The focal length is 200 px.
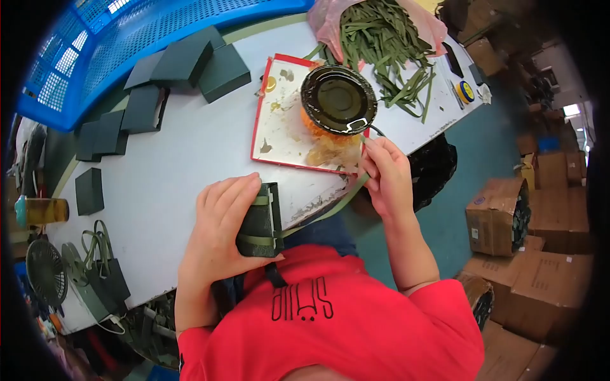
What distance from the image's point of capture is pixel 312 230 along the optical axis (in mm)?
463

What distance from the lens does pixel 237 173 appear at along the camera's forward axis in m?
0.309

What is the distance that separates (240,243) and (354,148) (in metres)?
0.216

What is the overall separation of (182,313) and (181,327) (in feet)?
0.159

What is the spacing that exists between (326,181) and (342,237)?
7.69 inches

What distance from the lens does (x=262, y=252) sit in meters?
0.232

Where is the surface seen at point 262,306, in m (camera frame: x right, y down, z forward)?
(-0.058, 0.161, 0.232)

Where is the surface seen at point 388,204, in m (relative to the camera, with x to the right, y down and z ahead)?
(0.113, 0.017, 0.246)

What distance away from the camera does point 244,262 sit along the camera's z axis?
227mm

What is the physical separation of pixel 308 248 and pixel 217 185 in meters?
0.267

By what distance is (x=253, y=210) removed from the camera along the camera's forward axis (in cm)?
22.9

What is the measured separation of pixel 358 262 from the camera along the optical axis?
1.364ft

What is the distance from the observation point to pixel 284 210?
32.1 cm

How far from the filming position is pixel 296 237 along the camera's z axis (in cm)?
44.6

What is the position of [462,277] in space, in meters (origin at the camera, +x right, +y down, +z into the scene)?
(1.285, 0.697, 1.069)

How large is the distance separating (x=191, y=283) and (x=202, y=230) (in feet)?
0.289

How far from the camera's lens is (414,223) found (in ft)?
0.831
